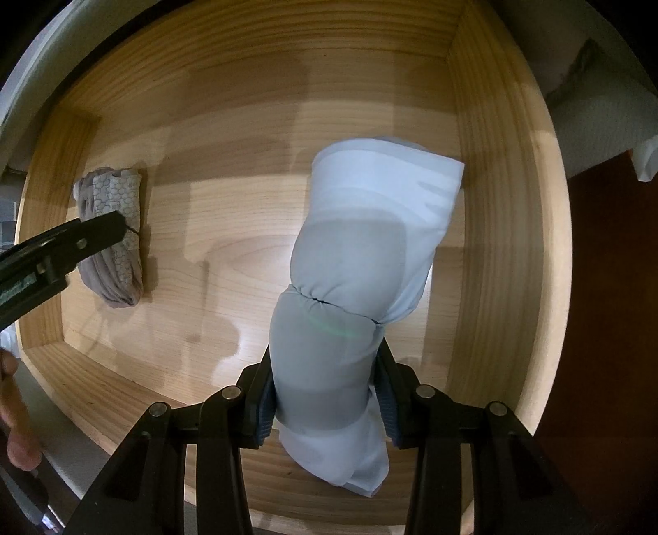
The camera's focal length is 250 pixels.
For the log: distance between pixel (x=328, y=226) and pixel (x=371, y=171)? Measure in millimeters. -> 25 mm
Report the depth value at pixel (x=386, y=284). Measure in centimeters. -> 8 cm
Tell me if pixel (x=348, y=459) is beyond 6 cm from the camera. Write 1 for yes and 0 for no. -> 1
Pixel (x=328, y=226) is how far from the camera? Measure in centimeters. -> 8 cm
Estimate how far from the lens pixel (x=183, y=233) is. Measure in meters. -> 0.13 m
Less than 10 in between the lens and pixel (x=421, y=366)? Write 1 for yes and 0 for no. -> 1
